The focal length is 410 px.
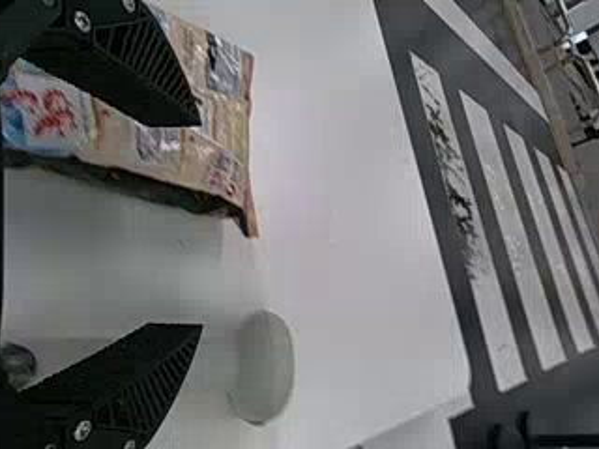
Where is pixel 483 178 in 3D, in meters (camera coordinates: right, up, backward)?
(1.403, 0.349, -2.959)

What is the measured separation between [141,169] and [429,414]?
1.440 ft

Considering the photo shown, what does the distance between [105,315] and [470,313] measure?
2.191 meters

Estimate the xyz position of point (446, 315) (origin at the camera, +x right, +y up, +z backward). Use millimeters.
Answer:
(191, -118, -511)

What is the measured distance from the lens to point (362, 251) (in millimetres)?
442

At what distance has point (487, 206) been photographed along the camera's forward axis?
2.813 metres

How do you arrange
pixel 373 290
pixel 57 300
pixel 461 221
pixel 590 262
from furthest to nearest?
pixel 590 262 > pixel 461 221 > pixel 373 290 > pixel 57 300

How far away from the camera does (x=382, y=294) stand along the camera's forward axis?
17.35 inches

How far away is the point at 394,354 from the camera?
420 millimetres

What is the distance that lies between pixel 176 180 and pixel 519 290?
2.977m

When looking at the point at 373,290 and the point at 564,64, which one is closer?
the point at 373,290

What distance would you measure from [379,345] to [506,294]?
2512mm

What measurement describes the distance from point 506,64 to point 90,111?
580.5 centimetres

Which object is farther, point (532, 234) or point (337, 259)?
point (532, 234)

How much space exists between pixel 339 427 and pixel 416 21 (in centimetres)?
337.9

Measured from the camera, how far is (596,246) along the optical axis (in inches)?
202.40

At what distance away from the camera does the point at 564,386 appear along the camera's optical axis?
271.0 cm

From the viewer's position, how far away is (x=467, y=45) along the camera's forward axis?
387.7cm

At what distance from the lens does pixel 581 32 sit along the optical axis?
1186.3 cm

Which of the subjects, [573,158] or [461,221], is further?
[573,158]

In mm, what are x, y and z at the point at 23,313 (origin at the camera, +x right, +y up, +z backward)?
(-146, -48, -233)

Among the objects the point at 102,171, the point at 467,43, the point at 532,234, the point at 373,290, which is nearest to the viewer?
the point at 102,171

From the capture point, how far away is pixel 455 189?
2523 mm
